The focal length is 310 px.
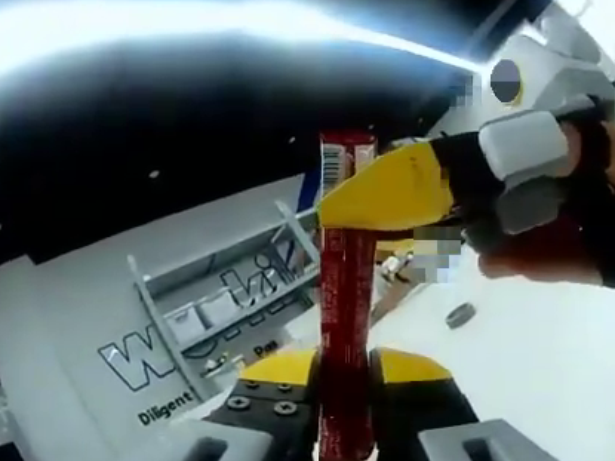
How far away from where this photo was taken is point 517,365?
0.327 metres

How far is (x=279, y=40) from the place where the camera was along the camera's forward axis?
2.104 metres

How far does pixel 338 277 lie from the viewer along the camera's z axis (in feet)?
0.353

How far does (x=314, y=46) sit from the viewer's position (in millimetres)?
2356

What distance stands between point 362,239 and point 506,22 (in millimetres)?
5541

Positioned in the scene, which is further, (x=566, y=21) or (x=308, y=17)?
(x=308, y=17)

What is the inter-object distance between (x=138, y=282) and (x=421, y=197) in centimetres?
235.1

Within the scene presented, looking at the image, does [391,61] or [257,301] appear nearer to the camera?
[257,301]

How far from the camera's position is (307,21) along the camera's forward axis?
187.8cm

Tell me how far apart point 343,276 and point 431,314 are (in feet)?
3.040

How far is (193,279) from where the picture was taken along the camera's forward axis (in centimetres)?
281.2

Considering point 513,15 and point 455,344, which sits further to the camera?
point 513,15

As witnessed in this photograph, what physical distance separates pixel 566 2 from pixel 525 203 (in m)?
5.540

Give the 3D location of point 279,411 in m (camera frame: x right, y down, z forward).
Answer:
(-0.009, 0.048, 0.074)

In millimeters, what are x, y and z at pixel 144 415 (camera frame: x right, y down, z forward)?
(-1438, 1566, 2041)

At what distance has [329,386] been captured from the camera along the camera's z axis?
10.2cm

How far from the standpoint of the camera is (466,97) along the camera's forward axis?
473.8 centimetres
